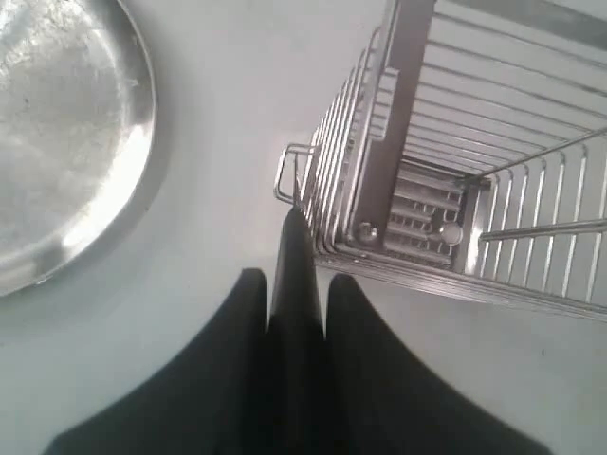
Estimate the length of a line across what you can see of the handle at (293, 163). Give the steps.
Physical size ≈ 4.9 cm
Opposite edges: (279, 199), (301, 144)
Size in the image = √((301 - 279)² + (199 - 144)²) = 59 px
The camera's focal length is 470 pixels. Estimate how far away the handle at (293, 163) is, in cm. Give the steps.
Depth = focal length · physical size / size in the image = 470 · 4.9 / 59 = 39.0 cm
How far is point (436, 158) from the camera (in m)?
0.40
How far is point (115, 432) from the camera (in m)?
0.06
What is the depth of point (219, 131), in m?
0.38
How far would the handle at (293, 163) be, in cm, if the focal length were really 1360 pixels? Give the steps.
Depth = focal length · physical size / size in the image = 1360 · 4.9 / 59 = 112.9 cm
